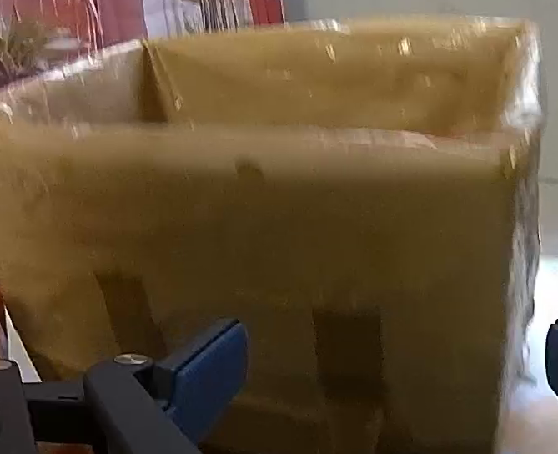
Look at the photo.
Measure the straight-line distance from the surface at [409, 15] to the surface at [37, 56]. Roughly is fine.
972 mm
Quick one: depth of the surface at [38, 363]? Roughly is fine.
376 mm
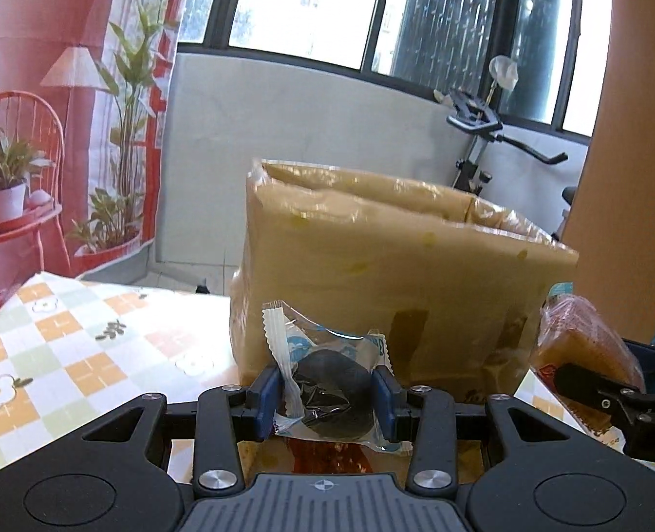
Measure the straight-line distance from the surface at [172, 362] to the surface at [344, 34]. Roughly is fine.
1749 mm
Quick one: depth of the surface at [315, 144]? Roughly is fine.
1611 mm
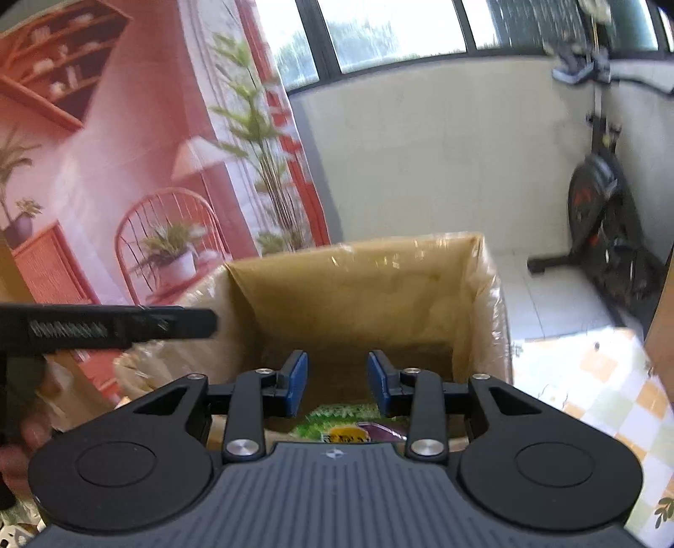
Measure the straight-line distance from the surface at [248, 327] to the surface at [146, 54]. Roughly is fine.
1101 mm
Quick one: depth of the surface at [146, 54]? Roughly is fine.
746 mm
